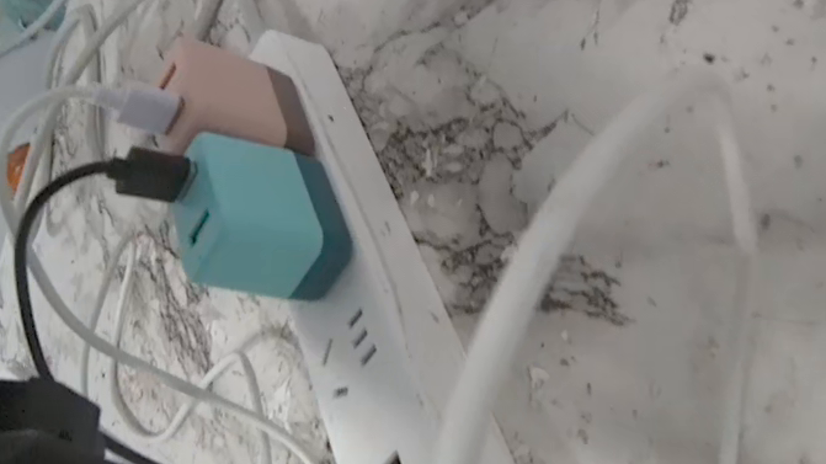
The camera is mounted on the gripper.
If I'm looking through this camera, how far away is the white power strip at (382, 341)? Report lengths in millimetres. Somewhere near 235 mm.
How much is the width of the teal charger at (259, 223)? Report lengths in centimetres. I'd put it at 5.2 cm.
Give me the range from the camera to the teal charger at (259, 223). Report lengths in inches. Estimated at 9.3 in.
